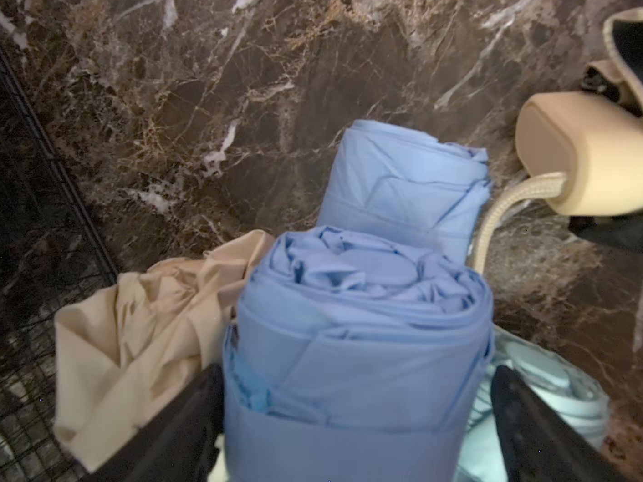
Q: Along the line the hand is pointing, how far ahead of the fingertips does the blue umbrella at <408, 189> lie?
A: 2.8 cm
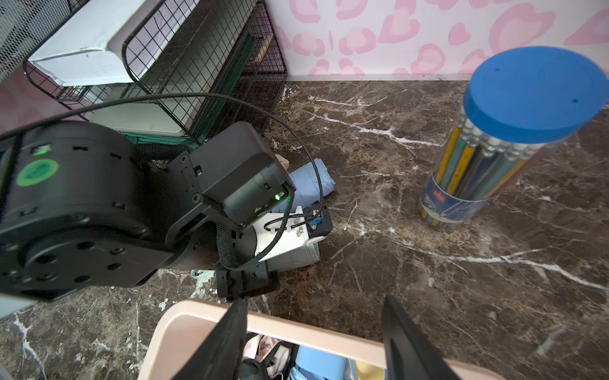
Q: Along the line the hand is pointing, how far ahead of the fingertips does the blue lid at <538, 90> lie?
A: 8.5 cm
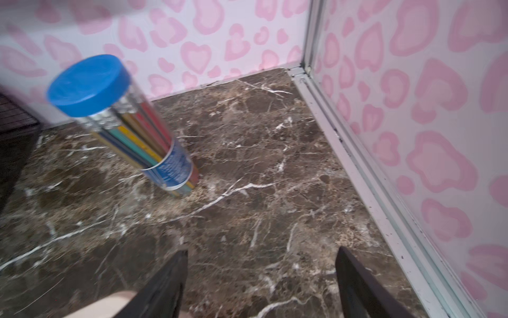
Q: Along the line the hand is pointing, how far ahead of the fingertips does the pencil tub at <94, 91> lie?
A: 9.5 cm
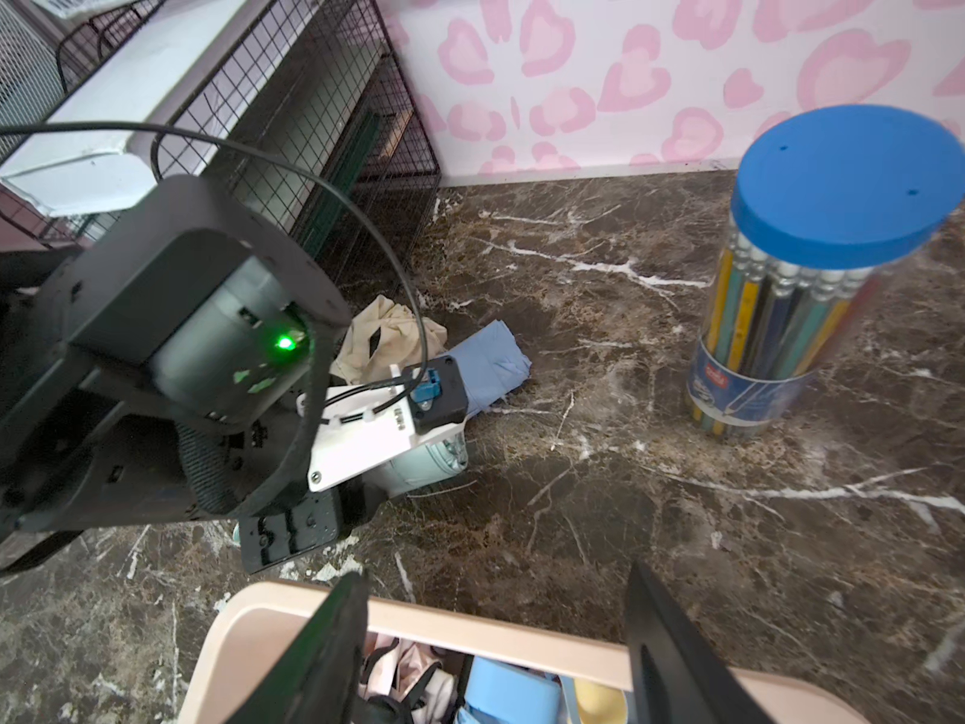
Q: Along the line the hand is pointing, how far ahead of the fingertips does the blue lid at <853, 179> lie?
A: 9.9 cm
